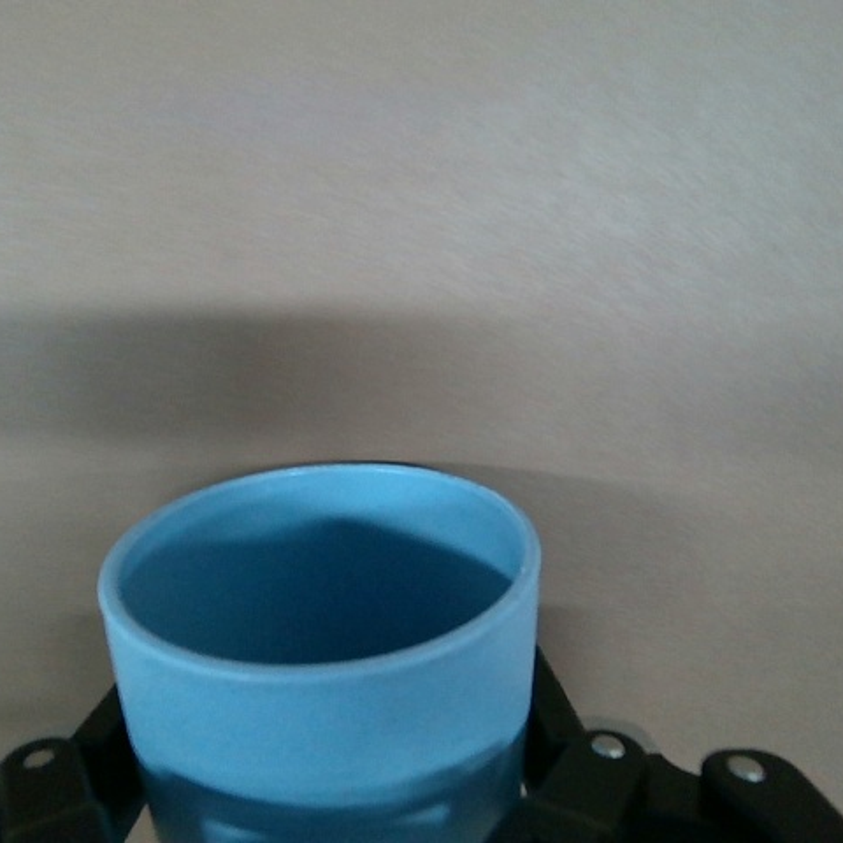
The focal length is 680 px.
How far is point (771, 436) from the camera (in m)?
0.155
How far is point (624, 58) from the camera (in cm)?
14.0
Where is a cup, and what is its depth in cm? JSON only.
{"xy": [320, 627], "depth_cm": 16.7}
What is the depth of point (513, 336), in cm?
15.3
